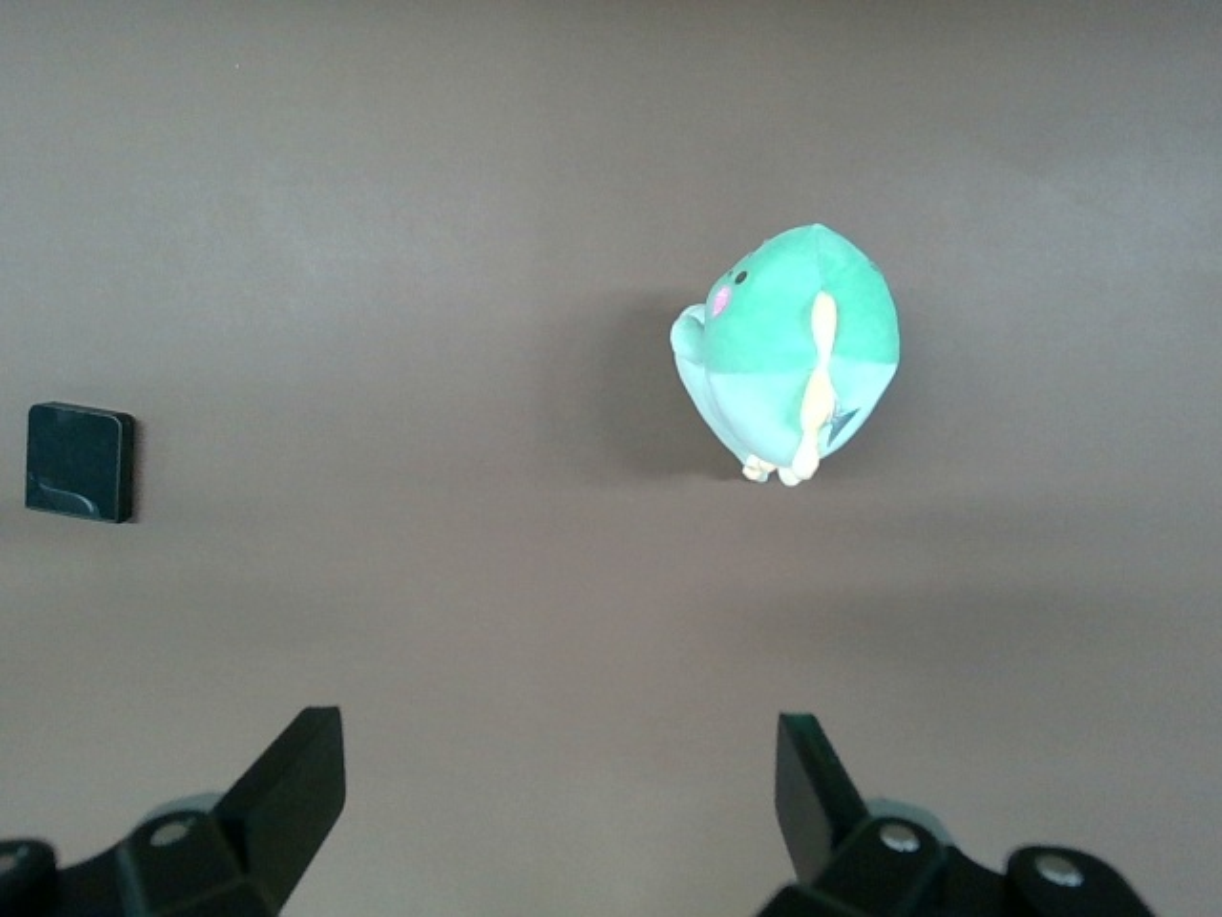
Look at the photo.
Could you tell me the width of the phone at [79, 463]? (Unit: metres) 0.078
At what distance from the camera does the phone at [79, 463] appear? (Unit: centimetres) 55.5
